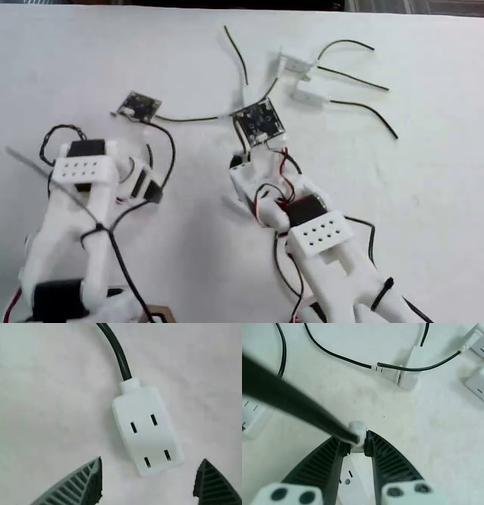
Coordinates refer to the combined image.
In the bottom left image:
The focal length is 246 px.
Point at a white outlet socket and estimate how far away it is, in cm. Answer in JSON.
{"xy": [148, 428], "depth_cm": 13.7}
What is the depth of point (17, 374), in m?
0.156
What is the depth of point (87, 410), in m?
0.157
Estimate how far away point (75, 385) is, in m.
0.154
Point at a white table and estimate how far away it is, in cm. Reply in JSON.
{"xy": [7, 399], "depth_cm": 16.0}
